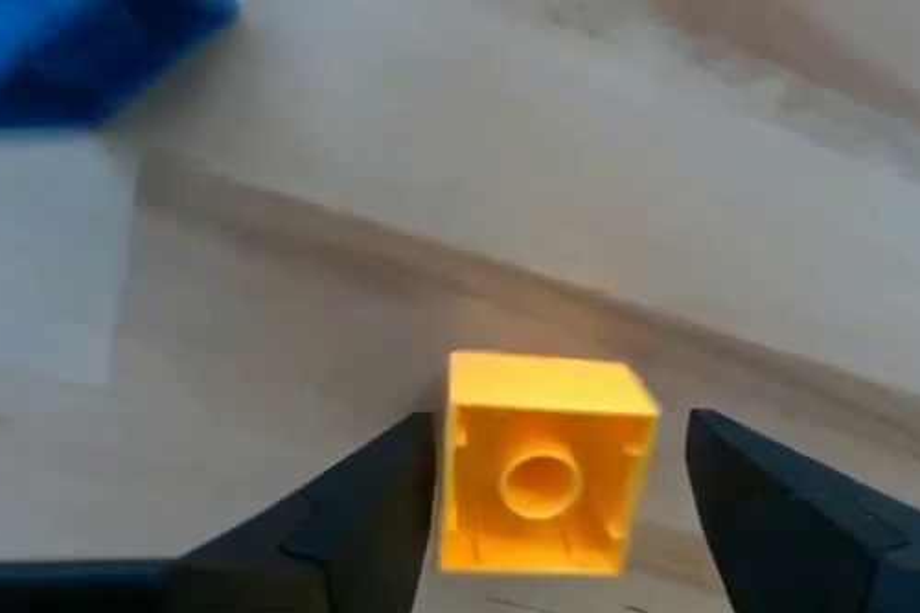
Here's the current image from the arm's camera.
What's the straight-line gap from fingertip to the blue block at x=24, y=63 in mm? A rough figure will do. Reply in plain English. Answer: 90 mm.
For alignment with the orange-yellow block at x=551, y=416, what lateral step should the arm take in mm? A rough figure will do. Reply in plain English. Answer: 4 mm to the left or so.
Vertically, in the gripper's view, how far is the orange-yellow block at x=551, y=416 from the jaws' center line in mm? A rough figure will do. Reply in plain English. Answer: I'd say 12 mm up.
